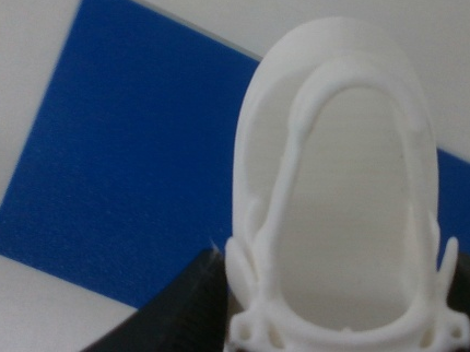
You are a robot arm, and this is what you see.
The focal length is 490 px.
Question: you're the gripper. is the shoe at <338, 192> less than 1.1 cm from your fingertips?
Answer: No.

